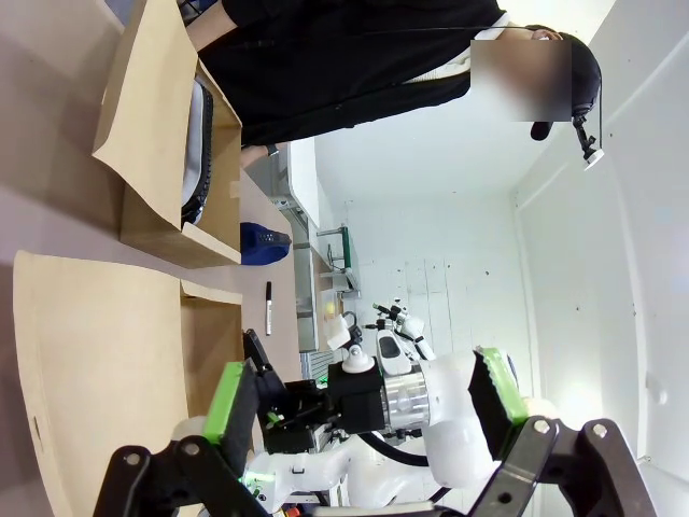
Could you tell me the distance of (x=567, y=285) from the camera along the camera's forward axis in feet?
7.947

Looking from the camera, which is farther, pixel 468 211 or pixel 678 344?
pixel 468 211

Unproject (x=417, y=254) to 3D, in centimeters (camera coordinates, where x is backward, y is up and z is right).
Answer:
(-323.3, 7.9, 61.0)

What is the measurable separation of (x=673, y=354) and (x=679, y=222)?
62.6cm

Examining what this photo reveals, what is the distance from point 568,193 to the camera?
7.670 ft

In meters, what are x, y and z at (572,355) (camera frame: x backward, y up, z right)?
(-2.346, -0.637, 1.583)

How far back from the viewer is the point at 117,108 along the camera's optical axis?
0.228 meters

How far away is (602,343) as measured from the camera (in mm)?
1994

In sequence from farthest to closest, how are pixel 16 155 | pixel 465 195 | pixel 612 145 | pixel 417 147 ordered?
pixel 465 195
pixel 417 147
pixel 612 145
pixel 16 155

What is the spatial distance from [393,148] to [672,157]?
196.8 cm

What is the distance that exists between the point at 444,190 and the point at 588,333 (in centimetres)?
174.5

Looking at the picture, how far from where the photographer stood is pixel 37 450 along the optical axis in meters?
0.166

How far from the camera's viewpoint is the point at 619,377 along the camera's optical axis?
1.781m

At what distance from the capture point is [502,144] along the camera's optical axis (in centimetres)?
269.9

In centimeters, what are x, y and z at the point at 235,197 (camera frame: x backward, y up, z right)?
(-58.4, 10.3, -16.9)

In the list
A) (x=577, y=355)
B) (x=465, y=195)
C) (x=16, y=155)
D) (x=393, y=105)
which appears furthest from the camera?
(x=465, y=195)

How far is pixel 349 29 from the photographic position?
645 mm

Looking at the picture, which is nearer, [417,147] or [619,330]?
[619,330]

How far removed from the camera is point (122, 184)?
0.407 metres

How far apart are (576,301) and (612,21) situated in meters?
1.794

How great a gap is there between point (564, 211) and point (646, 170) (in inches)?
36.19

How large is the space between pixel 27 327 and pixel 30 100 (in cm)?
21.8
